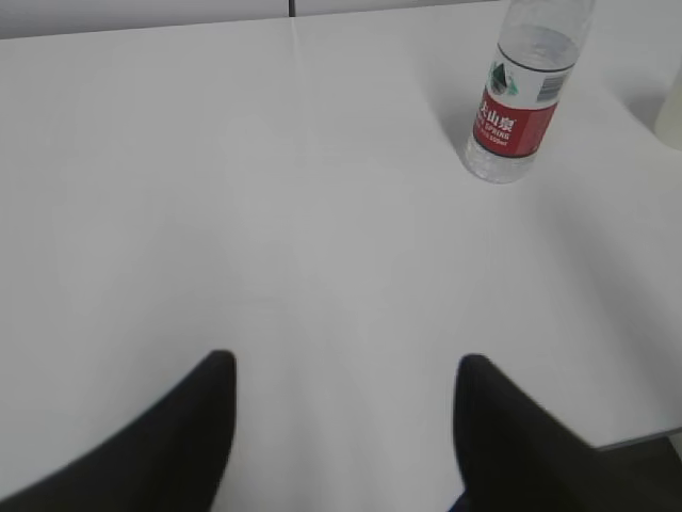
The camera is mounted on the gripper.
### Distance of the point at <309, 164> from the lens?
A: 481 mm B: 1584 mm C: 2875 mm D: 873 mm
A

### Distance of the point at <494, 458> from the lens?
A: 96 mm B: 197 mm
A

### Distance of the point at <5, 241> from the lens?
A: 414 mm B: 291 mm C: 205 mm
A

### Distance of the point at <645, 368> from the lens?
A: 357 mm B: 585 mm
A

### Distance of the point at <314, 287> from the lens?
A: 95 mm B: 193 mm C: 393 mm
C

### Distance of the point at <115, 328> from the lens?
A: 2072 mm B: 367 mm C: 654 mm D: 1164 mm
B

